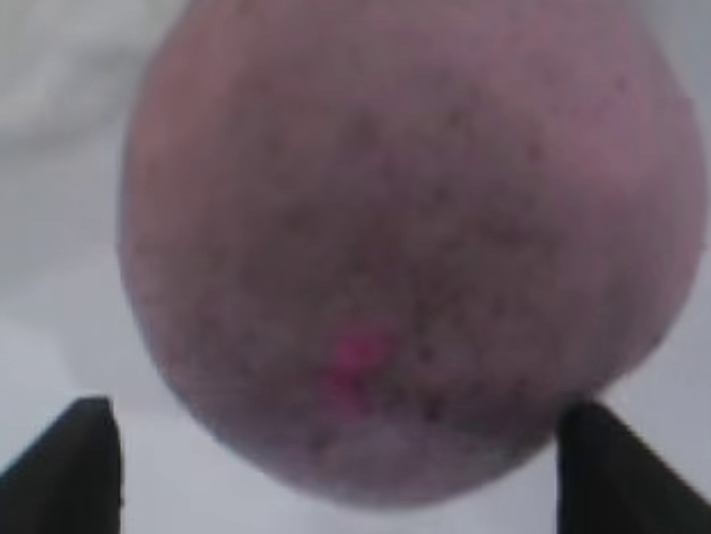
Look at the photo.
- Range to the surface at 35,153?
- The distance from the camera to the surface at 35,153 is 5.6 inches.
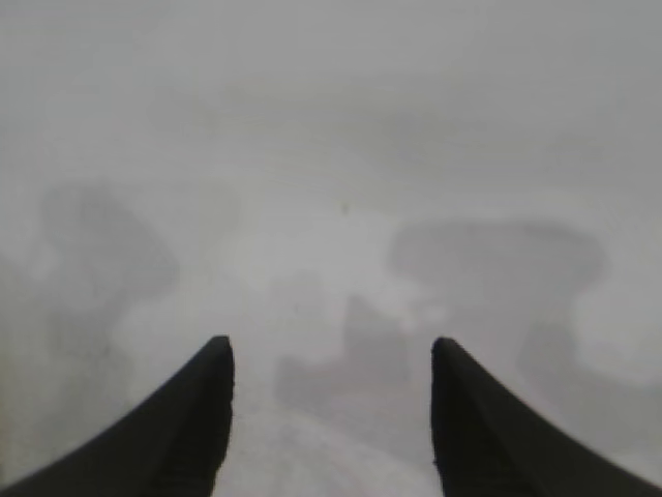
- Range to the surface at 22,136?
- The distance from the camera to the surface at 22,136 is 11.7 inches.
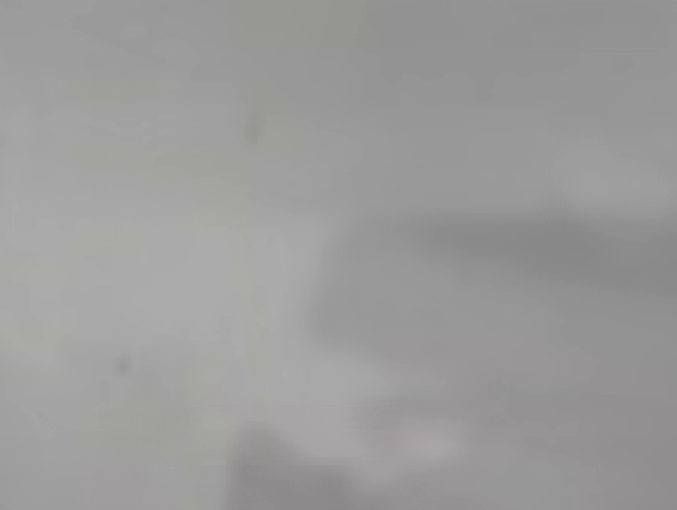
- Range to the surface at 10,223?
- The distance from the camera to the surface at 10,223 is 9.1 inches.
